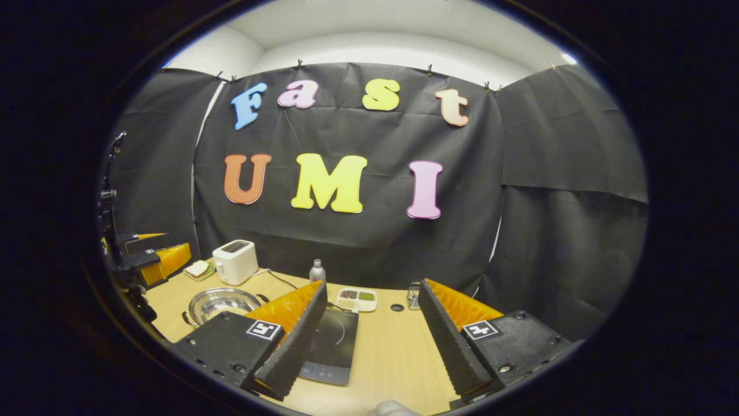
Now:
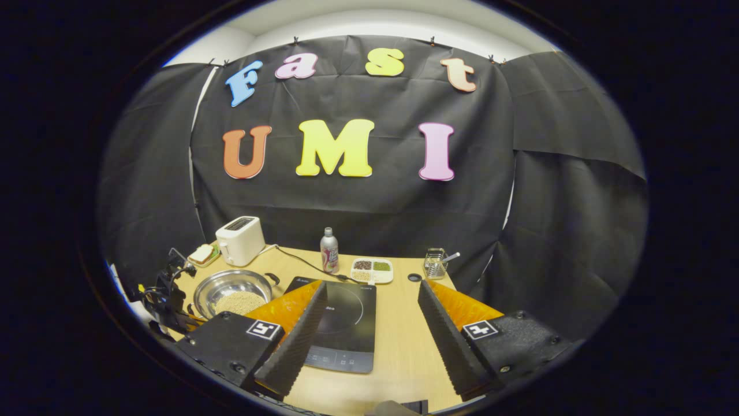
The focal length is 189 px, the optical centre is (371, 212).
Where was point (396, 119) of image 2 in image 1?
[388, 157]
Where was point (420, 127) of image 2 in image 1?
[410, 165]
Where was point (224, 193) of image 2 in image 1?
[222, 214]
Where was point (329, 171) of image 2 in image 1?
[322, 205]
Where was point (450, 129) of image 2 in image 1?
[439, 167]
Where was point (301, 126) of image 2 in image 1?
[299, 158]
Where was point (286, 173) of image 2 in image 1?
[282, 204]
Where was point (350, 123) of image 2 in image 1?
[344, 159]
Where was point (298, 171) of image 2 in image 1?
[293, 203]
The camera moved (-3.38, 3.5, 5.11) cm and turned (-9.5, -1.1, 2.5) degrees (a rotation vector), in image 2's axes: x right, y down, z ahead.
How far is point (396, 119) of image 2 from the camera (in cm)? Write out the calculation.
In image 1: (388, 157)
Lens distortion: too large to triangulate
Depth ≈ 77.7 cm
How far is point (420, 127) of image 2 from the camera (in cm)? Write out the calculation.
In image 1: (410, 165)
Lens distortion: too large to triangulate
Depth ≈ 76.0 cm
